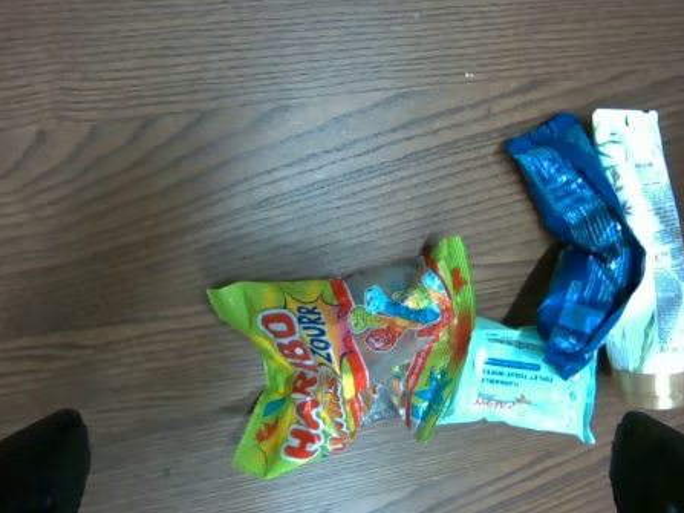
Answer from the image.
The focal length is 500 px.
The real-world distance between the spot at pixel x=657, y=160 and the spot at pixel x=138, y=204 is approximately 350 millimetres.
The image puts the spot at pixel x=481, y=379 at a depth of 330 millimetres.
The depth at the spot at pixel x=17, y=287 is 302 millimetres.
